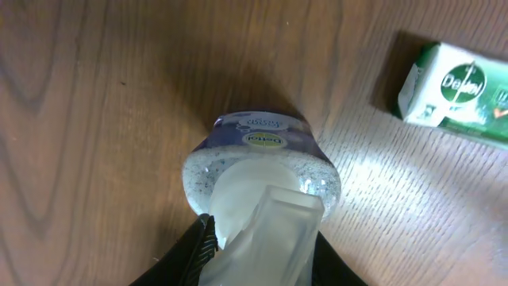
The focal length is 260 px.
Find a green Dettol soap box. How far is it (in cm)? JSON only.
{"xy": [454, 92], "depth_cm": 17.2}
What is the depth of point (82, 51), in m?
0.210
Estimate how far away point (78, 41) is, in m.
0.208
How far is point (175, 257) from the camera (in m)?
0.064
